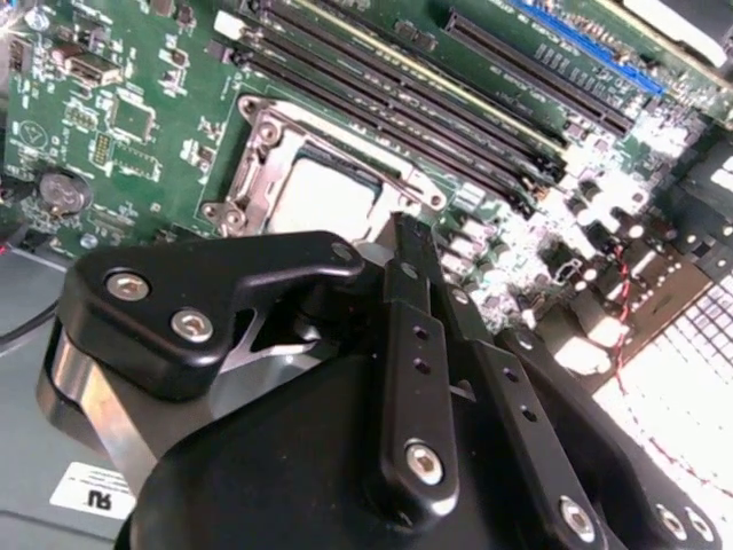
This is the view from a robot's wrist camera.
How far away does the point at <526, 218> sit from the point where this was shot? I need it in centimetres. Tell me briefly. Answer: Approximately 20.2 cm.
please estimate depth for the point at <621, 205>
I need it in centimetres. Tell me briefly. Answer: Maybe 21.7 cm.
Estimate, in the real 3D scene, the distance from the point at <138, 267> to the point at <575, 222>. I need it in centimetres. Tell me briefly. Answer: I'd say 20.4 cm.
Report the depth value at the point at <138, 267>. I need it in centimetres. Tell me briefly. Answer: Somewhere near 7.8 cm.
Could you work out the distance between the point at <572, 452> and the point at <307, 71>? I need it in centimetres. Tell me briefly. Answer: Roughly 16.5 cm.
